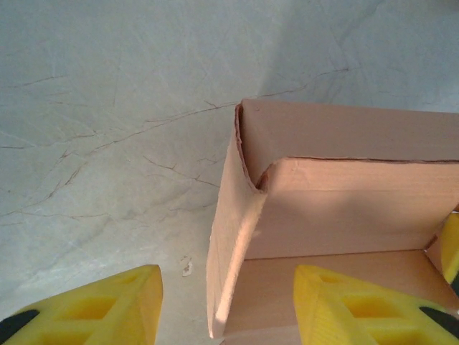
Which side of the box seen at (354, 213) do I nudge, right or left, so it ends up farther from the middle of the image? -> Left.
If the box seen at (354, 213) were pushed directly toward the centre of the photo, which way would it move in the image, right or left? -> Left.
